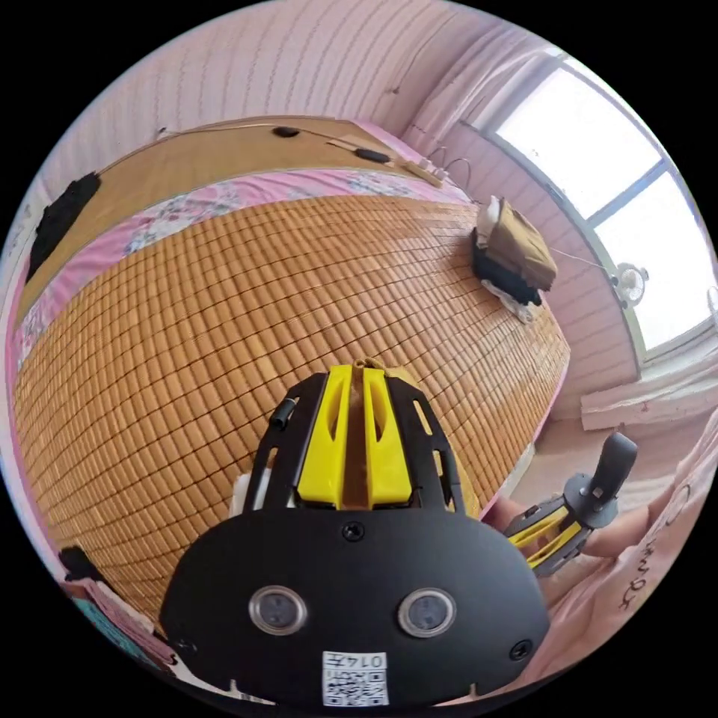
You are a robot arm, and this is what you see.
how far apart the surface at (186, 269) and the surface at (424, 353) 0.461 m.
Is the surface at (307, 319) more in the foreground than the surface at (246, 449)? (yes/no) No.
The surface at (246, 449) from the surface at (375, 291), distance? 0.337 m.
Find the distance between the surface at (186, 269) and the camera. 0.270 m.
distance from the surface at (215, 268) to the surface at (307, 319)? 0.197 m.
